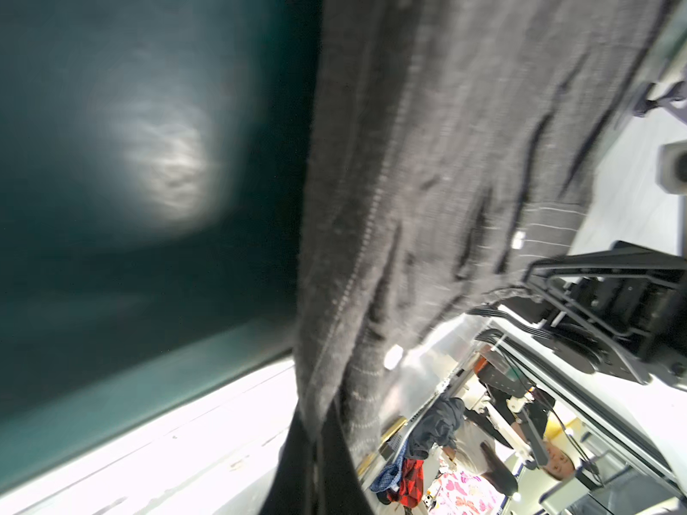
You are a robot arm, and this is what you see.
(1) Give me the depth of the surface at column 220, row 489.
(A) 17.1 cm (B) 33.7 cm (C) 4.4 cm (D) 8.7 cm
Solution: (A) 17.1 cm
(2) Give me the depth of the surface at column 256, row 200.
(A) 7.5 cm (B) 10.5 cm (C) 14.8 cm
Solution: (A) 7.5 cm
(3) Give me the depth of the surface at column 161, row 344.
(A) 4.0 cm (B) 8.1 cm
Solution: (B) 8.1 cm
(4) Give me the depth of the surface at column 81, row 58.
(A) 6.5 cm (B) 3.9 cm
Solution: (B) 3.9 cm
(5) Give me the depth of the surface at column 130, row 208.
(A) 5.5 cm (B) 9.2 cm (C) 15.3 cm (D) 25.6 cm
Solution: (A) 5.5 cm
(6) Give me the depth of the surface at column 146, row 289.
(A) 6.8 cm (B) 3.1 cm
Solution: (A) 6.8 cm
